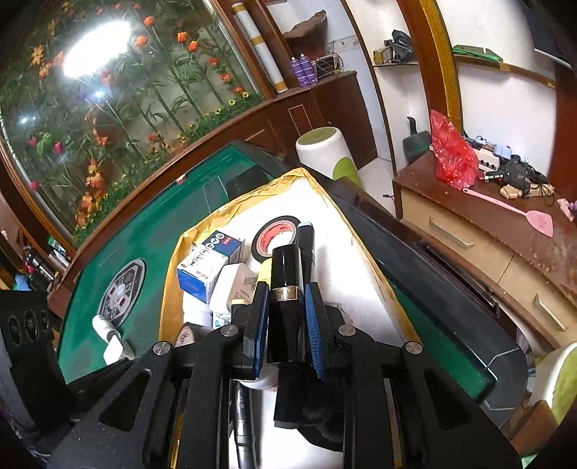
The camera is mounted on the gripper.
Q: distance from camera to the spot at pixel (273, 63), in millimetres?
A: 1177
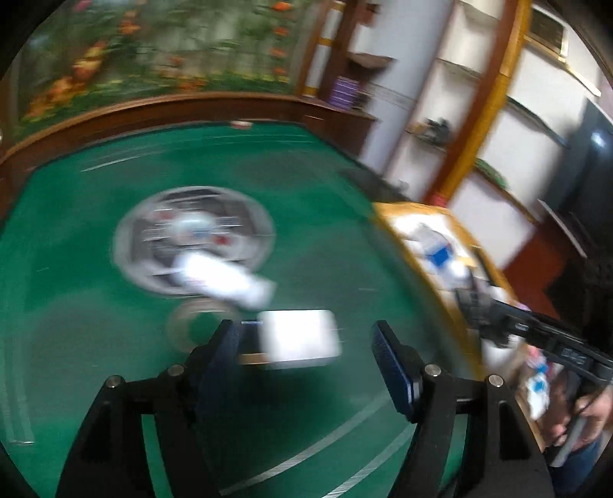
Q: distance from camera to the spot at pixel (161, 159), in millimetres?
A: 335
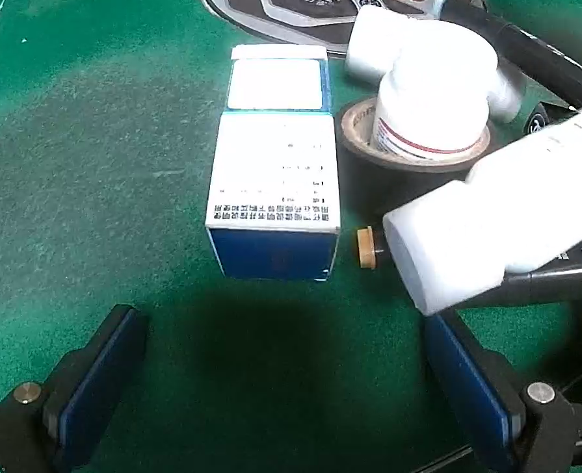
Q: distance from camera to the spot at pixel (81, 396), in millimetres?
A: 77
